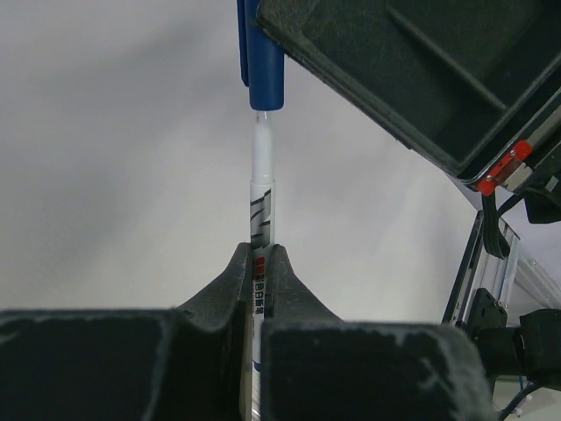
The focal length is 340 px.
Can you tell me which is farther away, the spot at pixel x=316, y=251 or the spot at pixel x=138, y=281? spot at pixel x=316, y=251
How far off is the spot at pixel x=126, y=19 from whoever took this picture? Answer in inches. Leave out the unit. 15.6
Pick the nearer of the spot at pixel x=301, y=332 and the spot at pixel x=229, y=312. spot at pixel x=301, y=332
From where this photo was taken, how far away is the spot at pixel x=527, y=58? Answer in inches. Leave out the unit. 4.0
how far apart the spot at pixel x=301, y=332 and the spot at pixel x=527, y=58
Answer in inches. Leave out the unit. 4.5
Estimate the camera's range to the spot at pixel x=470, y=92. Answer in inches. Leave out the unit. 4.1
